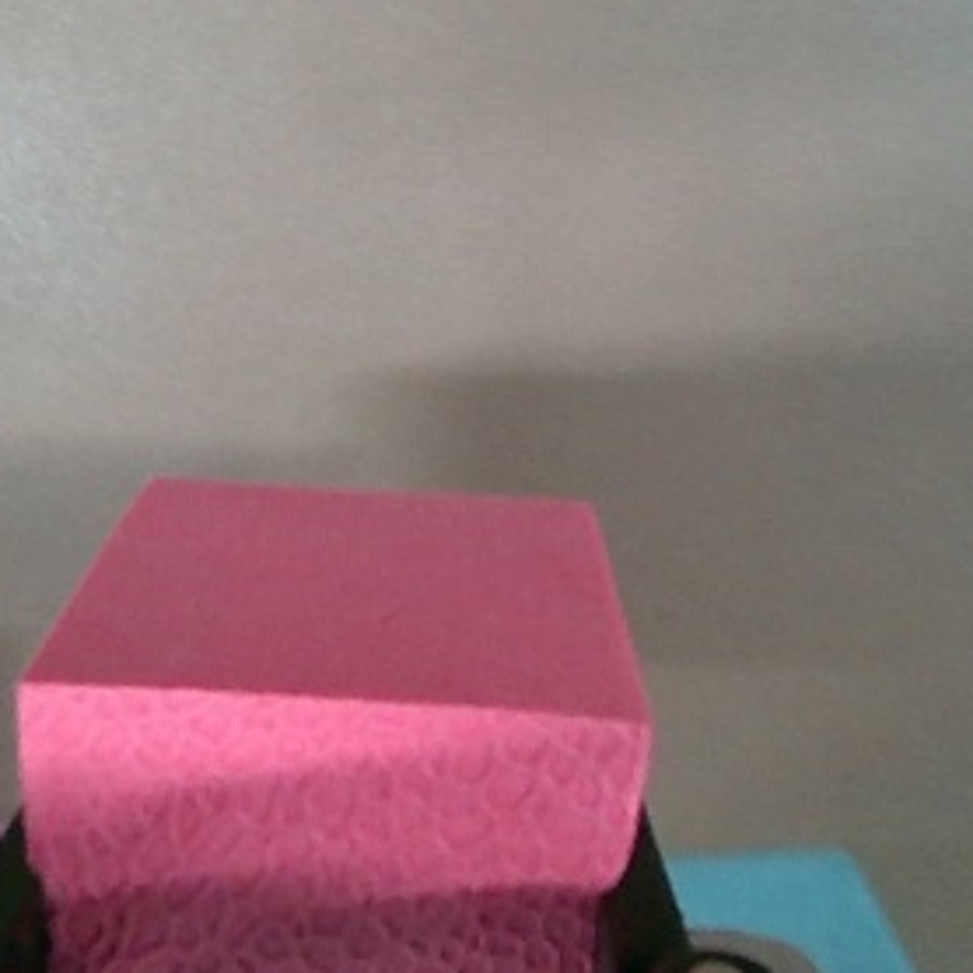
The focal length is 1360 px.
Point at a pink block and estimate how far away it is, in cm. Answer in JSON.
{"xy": [334, 726], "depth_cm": 12.5}
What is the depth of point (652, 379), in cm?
25.2
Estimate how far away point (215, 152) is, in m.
0.242
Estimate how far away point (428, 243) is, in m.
0.246
